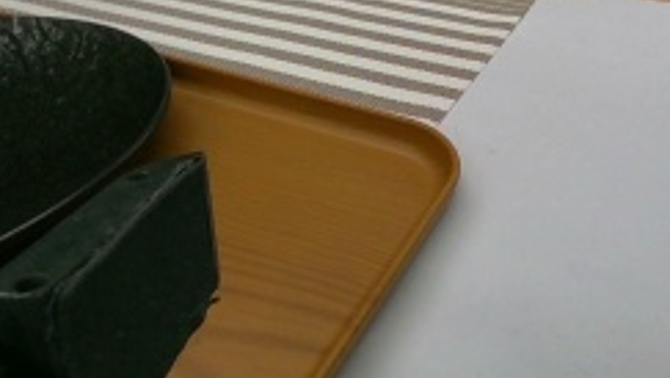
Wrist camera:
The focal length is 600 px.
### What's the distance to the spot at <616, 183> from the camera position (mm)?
Depth: 230mm.

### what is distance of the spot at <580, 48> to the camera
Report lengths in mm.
Roughly 324mm.

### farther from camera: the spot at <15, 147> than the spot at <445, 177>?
yes

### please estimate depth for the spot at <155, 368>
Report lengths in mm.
The depth is 83mm.

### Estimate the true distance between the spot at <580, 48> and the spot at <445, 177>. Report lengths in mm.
~156mm

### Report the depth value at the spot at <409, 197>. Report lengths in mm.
The spot at <409, 197> sits about 229mm away.

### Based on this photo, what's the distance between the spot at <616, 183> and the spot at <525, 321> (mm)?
Roughly 84mm in a straight line.

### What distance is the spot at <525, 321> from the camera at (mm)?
Roughly 183mm.

